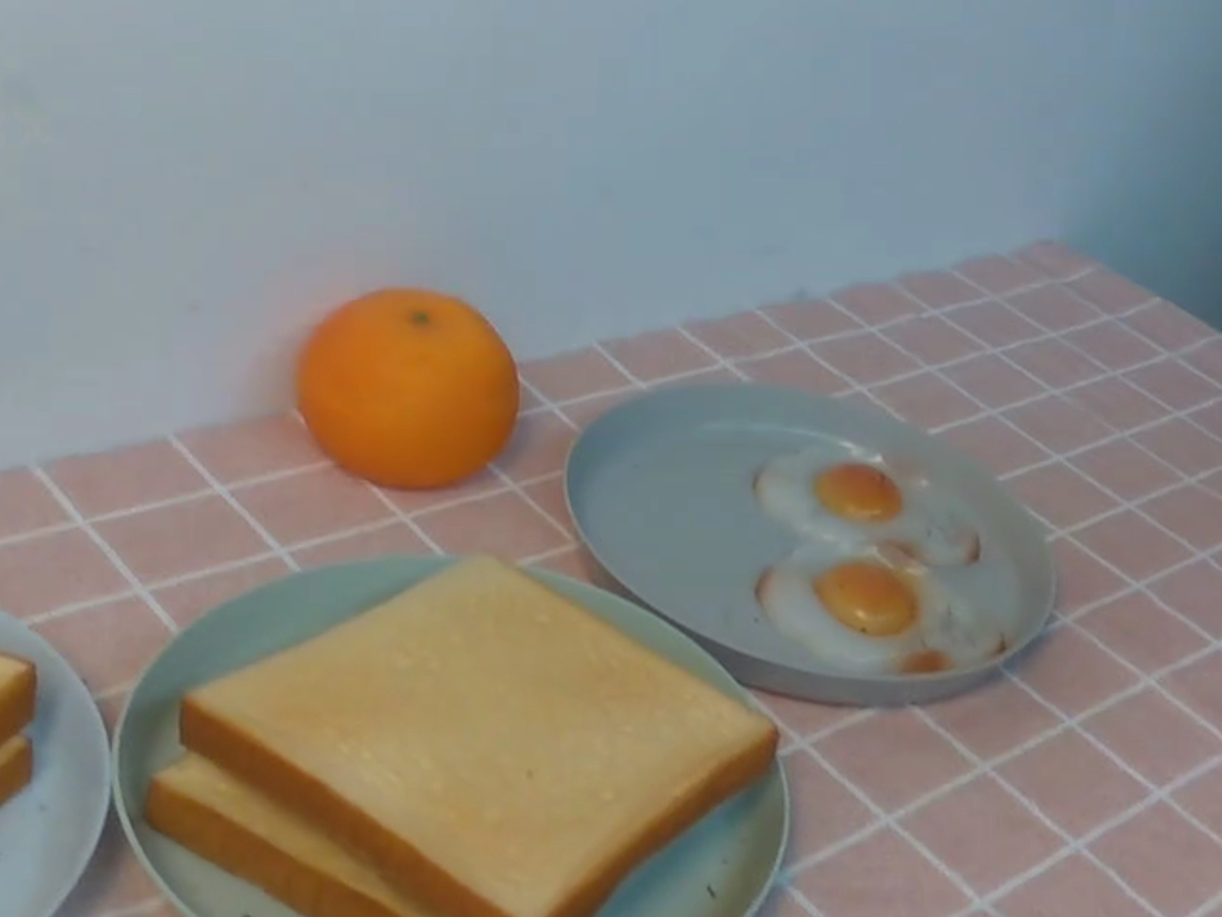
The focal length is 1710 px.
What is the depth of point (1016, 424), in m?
0.86
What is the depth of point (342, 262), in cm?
66.3
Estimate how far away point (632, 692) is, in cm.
54.7
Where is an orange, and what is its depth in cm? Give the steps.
Pixel: (403, 367)
Edges: (296, 388), (517, 388)
Apparent size = 517 − 296 = 221 px
Physical size ≈ 8.3 cm
Distance = focal length × physical size / apparent size = 1710 × 8.3 / 221 = 64.2 cm
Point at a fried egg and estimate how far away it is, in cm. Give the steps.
Pixel: (849, 500)
Edges: (756, 480), (969, 525)
Apparent size = √((969 − 756)² + (525 − 480)²) = 218 px
Physical size ≈ 9.4 cm
Distance = focal length × physical size / apparent size = 1710 × 9.4 / 218 = 73.7 cm
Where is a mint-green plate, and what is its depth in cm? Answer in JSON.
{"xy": [682, 908], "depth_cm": 52.9}
